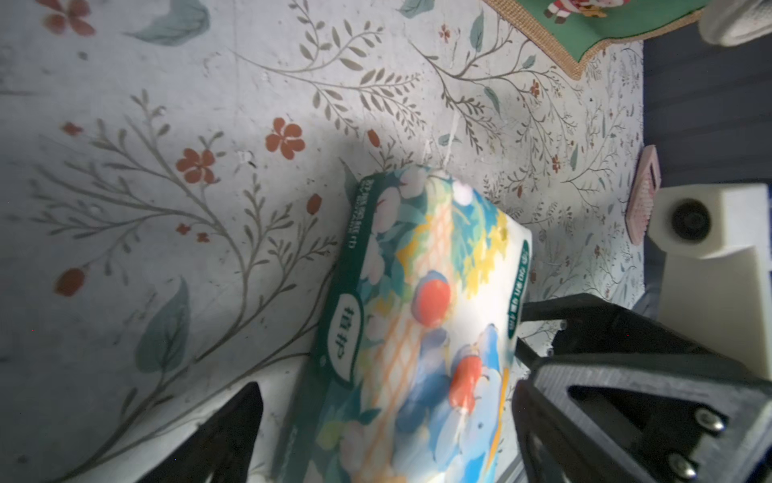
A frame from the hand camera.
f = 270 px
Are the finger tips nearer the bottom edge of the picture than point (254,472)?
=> no
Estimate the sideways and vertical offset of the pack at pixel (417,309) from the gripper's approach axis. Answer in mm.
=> right 11 mm and up 23 mm
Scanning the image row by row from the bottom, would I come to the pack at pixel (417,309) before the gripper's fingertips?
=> no
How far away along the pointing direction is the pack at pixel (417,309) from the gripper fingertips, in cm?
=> 1.5 cm
